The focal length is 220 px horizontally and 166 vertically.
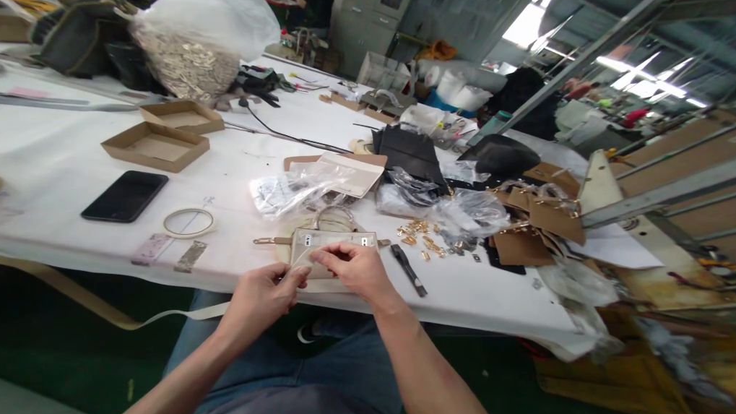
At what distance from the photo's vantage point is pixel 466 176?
3.065ft

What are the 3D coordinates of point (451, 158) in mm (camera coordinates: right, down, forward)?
(368, -285, 1070)

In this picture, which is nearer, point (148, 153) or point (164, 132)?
point (148, 153)

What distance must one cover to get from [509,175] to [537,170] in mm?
560

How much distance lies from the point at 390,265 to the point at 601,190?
2.835 ft

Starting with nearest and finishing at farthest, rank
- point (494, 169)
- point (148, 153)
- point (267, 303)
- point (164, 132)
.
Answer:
point (267, 303) < point (148, 153) < point (164, 132) < point (494, 169)

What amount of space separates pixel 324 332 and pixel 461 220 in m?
0.767

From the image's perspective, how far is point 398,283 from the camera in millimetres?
502

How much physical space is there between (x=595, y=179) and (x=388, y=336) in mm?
1102

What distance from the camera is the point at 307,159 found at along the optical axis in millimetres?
677

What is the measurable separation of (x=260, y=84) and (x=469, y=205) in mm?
1039

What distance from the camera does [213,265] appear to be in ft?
1.254

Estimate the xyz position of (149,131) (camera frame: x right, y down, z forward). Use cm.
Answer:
(-57.8, -26.5, 55.4)

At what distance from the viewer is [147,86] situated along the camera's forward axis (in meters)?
0.666

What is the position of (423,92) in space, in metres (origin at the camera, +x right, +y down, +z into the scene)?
(0.761, -2.122, 3.391)

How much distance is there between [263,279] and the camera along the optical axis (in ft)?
0.937

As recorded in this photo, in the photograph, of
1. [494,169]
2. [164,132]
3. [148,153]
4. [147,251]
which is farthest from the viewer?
[494,169]

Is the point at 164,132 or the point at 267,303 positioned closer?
the point at 267,303

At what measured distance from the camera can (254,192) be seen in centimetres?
50.5

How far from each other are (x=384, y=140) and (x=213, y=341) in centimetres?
83.5

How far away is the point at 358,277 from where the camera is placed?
1.045 feet

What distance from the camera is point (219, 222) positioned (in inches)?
17.79
